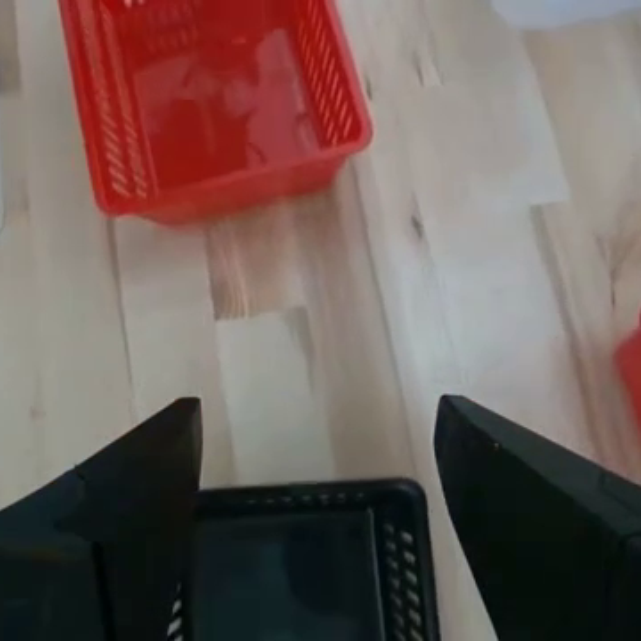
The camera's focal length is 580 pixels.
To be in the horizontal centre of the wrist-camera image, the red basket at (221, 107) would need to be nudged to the right.
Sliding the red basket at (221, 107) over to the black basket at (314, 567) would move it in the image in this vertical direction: down.
